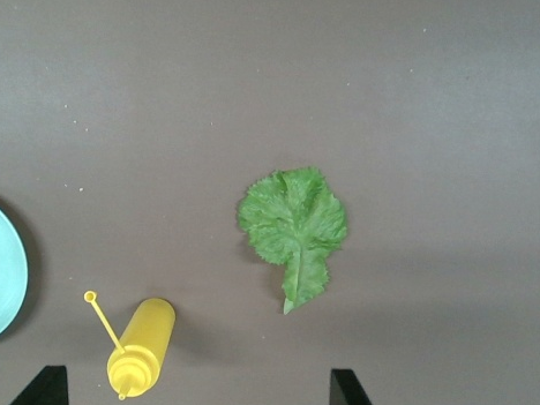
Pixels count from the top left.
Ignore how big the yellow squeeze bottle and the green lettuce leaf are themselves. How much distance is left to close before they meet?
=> about 11cm
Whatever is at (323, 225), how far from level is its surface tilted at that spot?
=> about 6°
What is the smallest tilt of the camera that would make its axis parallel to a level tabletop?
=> about 82°
